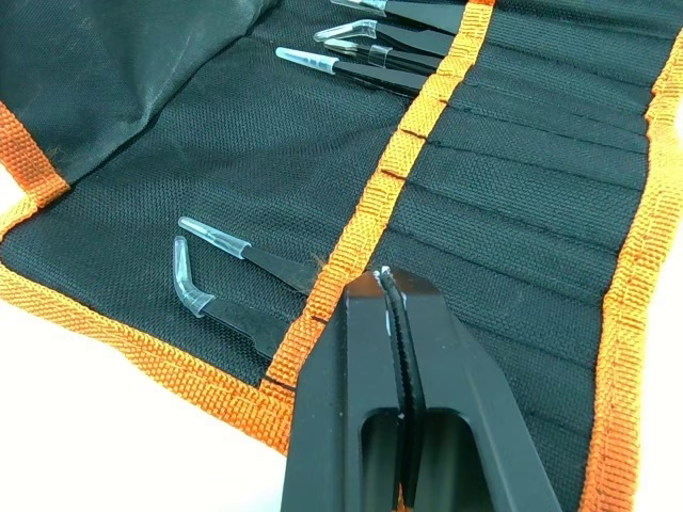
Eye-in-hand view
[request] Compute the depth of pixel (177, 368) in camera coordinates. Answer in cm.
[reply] 9.9
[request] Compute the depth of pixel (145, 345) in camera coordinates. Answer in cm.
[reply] 10.2
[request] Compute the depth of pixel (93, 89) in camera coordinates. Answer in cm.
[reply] 13.4
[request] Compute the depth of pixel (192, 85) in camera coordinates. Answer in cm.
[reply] 14.5
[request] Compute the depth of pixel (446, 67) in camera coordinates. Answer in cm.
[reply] 14.3
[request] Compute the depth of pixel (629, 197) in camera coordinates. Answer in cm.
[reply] 11.2
